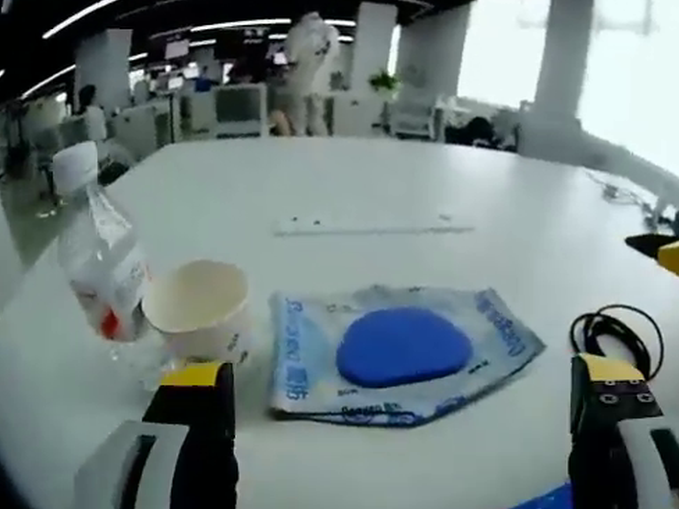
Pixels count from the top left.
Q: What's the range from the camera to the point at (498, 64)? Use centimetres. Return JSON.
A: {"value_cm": 272.4}
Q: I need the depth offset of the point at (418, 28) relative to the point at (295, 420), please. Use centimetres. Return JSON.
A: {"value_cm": 430.9}
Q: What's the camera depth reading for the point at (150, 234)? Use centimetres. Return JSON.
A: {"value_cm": 37.3}
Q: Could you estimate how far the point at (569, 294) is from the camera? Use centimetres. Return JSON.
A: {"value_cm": 28.6}
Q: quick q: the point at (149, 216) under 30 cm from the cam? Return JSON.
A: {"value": false}
